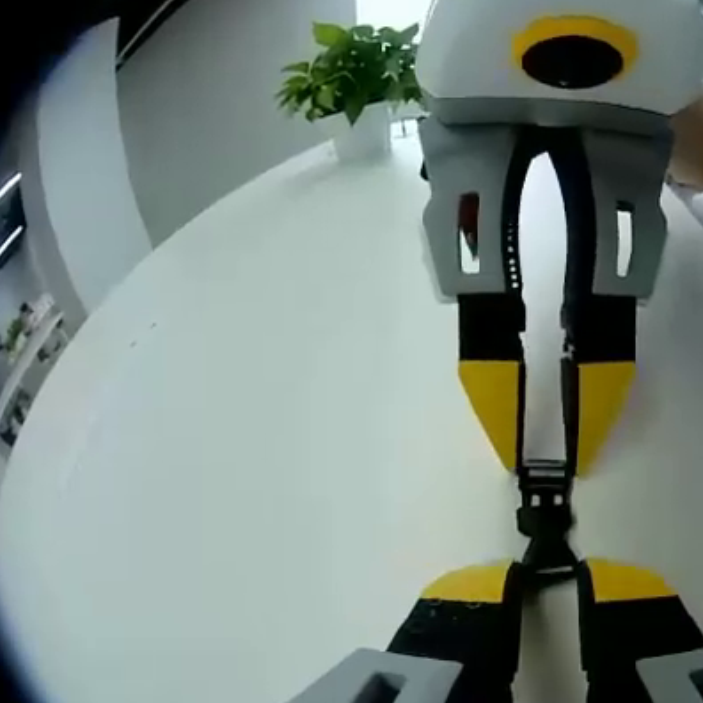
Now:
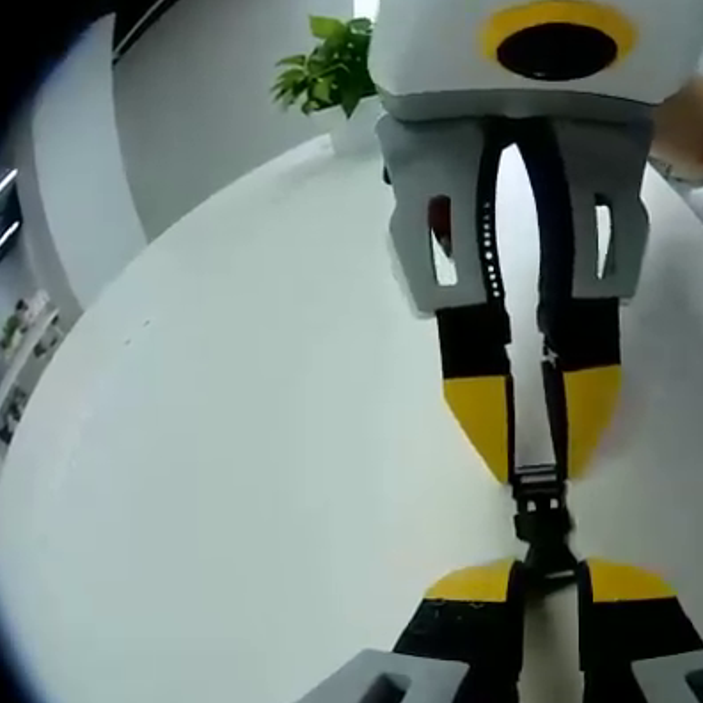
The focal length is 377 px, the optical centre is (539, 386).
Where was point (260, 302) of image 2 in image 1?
[267, 304]
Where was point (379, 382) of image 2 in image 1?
[386, 383]
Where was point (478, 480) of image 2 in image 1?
[486, 474]
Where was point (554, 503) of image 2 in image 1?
[559, 499]
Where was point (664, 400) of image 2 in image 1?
[671, 401]
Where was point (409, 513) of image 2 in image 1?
[415, 512]
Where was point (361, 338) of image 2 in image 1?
[368, 339]
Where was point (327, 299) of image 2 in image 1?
[334, 301]
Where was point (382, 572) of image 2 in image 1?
[388, 570]
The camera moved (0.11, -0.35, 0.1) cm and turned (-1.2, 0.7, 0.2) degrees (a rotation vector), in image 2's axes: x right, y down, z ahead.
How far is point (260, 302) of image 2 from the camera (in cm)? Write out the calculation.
Same point in image 1: (267, 304)
Lens distortion: too large to triangulate
Depth by eye ~ 24.1 cm
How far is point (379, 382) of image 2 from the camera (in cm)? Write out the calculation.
Same point in image 1: (386, 383)
Lens distortion: too large to triangulate
Depth by eye ~ 18.4 cm
